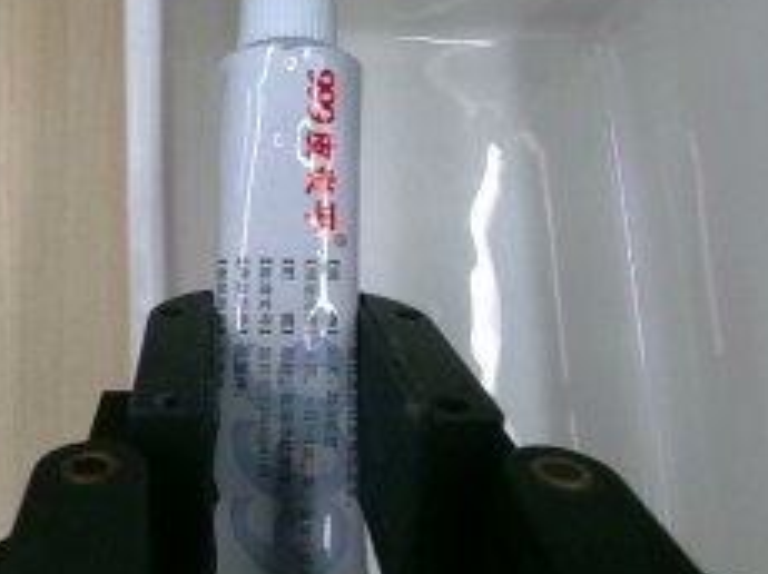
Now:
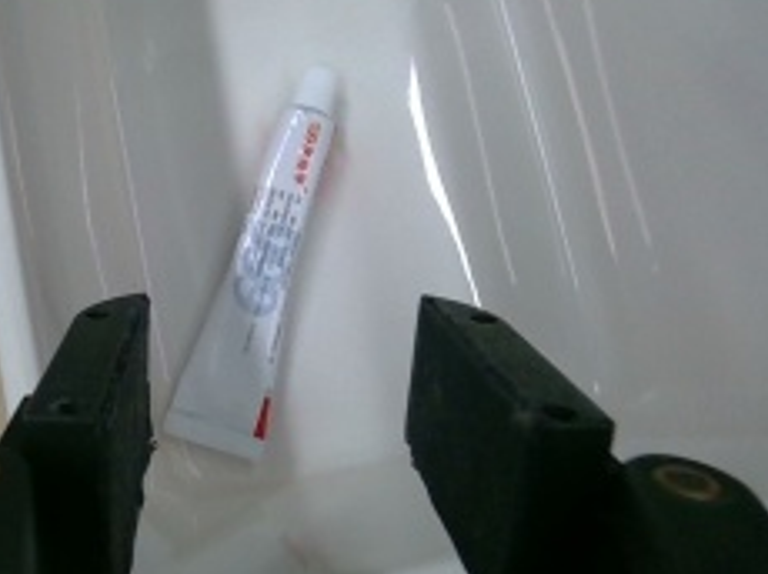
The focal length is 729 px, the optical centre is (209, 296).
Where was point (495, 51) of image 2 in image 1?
[586, 214]
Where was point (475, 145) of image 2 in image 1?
[555, 304]
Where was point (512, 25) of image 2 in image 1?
[606, 190]
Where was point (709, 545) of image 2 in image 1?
on the gripper
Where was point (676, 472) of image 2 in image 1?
on the gripper
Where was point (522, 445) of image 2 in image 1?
on the gripper
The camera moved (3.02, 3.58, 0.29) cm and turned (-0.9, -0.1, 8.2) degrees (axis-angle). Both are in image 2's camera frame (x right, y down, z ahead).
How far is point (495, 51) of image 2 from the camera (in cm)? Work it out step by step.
Match in image 1: (586, 214)
Lens distortion: small
Without the rotation = (586, 214) rotated by (0.9, 0.1, -8.2) degrees = (572, 149)
Parallax in y = 149 - 51 = 98 px
Pixels from centre = 149 - 296 = -147 px
Depth = (focal length * move down - pixels from centre * move ahead) / parallax = (729 * 3.58 - (-147) * 0.29) / 98 = (2609.82 - (-42.63)) / 98 = 2652.45 / 98 = 27.1 cm
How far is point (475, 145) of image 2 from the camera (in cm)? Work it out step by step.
Match in image 1: (555, 304)
Lens distortion: small
Without the rotation = (555, 304) rotated by (0.9, 0.1, -8.2) degrees = (554, 243)
Parallax in y = 243 - 145 = 98 px
Pixels from centre = 243 - 296 = -53 px
Depth = (focal length * move down - pixels from centre * move ahead) / parallax = (729 * 3.58 - (-53) * 0.29) / 98 = (2609.82 - (-15.37)) / 98 = 2625.19 / 98 = 26.8 cm
